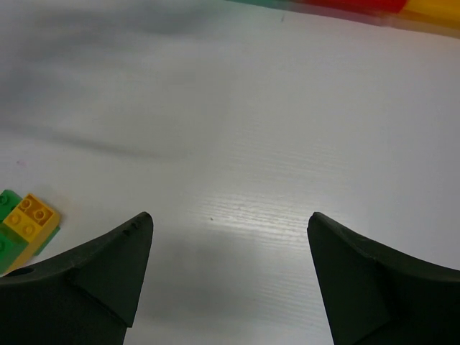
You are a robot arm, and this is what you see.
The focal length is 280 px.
[request] How far apart sideways are the gripper tips and the green brick at (10, 199), and in what direction? Roughly is fine.
[reply] 21 centimetres left
[request] Still short of the green brick at (10, 199) after the jaws advance 4 centimetres straight ahead?
[reply] yes
